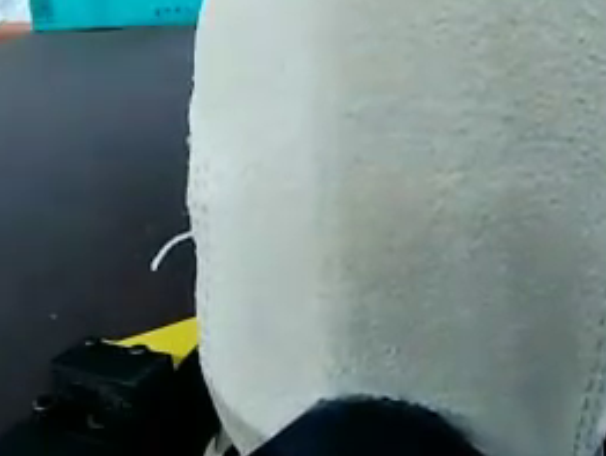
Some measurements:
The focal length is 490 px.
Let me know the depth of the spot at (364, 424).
Somewhere near 56 mm.
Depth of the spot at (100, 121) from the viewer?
The depth is 292 mm.
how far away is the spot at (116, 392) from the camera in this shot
Estimated at 73 mm.
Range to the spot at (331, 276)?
I'd say 57 mm.
